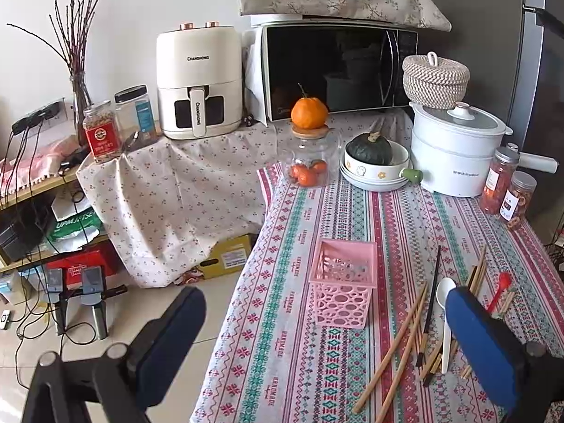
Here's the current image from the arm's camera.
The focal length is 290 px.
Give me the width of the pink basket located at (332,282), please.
Approx. 7.4 centimeters.

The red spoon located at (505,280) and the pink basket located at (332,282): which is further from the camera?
The red spoon.

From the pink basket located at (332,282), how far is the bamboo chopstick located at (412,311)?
Approx. 15.1 centimeters.

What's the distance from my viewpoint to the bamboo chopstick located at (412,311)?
Approx. 37.7 centimeters.

